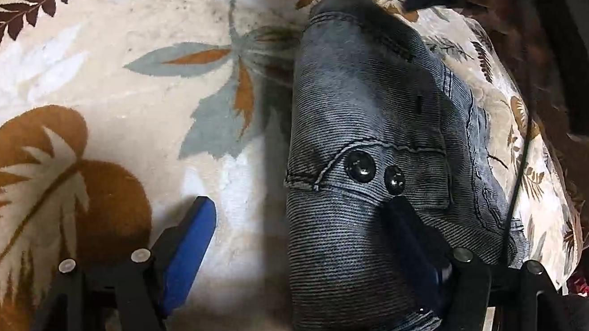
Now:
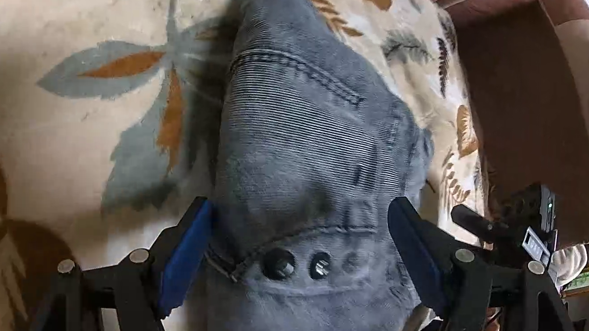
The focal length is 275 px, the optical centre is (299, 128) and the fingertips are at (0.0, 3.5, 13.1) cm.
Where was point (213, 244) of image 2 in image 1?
[291, 165]
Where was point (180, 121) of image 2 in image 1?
[251, 94]
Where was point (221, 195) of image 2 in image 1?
[298, 116]
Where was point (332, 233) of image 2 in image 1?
[403, 151]
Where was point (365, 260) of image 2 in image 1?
[441, 179]
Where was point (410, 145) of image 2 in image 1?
[466, 105]
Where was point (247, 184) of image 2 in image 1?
[322, 100]
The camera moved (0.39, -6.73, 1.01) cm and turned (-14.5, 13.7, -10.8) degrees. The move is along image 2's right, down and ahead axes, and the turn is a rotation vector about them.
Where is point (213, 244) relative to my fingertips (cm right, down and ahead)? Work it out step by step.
Same point in image 1: (291, 165)
Lens distortion: large, but it has little effect on this depth
Without the rotation = (291, 165) rotated by (14.5, -13.7, 10.8) degrees = (223, 87)
Disparity in y = 87 - 244 = -157 px
Pixels from centre = 87 - 128 = -41 px
Depth = (focal length × move down - pixels from centre × move ahead) / disparity = (275 × (-6.73) - (-41) × 1.01) / (-157) = (-1850.75 - (-41.41)) / (-157) = -1809.34 / (-157) = 11.5 cm
Right of the camera ≈ -4.0 cm
Down from the camera ≈ 5.4 cm
From the fingertips = (right, down, depth) - fingertips = (-4.0, 5.4, 11.5) - (0.0, 3.5, 13.1) = (-4.0, 1.9, -1.6) cm
Between the fingers? maybe
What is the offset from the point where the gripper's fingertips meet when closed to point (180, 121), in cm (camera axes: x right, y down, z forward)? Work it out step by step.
Same point in image 1: (251, 94)
Lens distortion: small
Without the rotation = (251, 94) rotated by (14.5, -13.7, 10.8) degrees = (188, -3)
Disparity in y = -3 - 121 = -124 px
Pixels from centre = -3 - 128 = -131 px
Depth = (focal length × move down - pixels from centre × move ahead) / disparity = (275 × (-6.73) - (-131) × 1.01) / (-124) = (-1850.75 - (-132.31)) / (-124) = -1718.44 / (-124) = 13.9 cm
Right of the camera ≈ -6.4 cm
Down from the camera ≈ -0.4 cm
From the fingertips = (right, down, depth) - fingertips = (-6.4, -0.4, 13.9) - (0.0, 3.5, 13.1) = (-6.4, -3.9, 0.8) cm
Between the fingers? no
